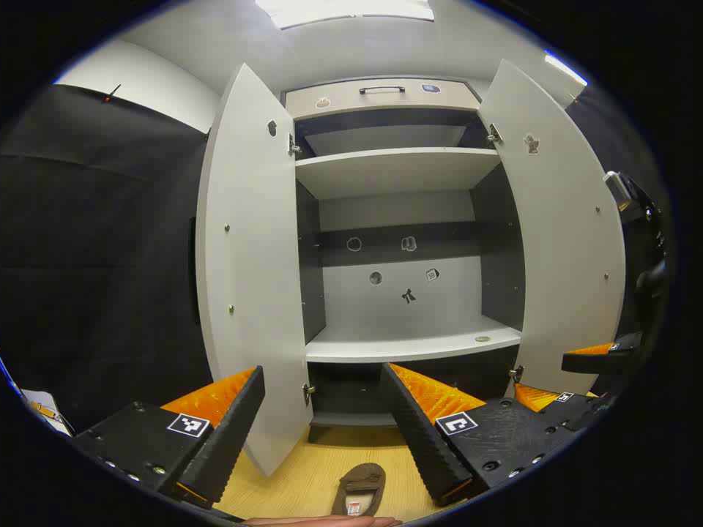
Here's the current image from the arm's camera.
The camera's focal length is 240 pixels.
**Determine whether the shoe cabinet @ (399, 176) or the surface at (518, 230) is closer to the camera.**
The nearer one is the surface at (518, 230).

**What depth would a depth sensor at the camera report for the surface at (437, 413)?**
Around 8.0 centimeters.

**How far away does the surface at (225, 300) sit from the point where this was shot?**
Somewhere near 20.8 centimeters.

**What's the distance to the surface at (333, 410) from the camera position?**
43.8 centimeters or so.

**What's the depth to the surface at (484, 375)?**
Around 50.6 centimeters.

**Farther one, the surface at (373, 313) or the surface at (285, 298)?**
The surface at (373, 313), by depth.

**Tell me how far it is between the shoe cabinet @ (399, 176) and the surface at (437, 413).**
The distance is about 55.8 centimeters.

